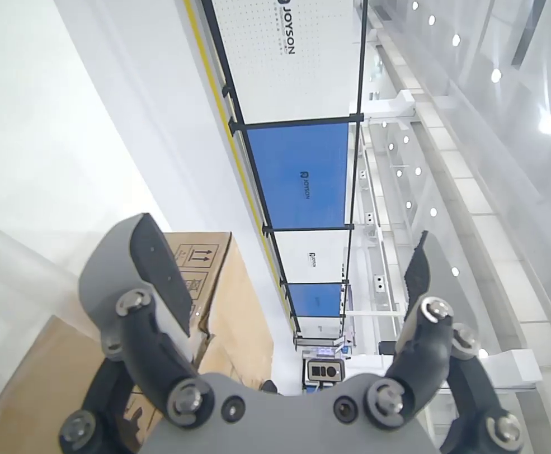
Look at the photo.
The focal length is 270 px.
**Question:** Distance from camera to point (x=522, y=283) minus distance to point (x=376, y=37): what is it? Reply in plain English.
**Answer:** I'd say -2.49 m.

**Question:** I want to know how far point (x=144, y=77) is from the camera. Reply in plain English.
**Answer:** It's 1.29 m away.

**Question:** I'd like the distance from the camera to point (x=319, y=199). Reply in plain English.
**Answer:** It's roughly 3.02 m from the lens.

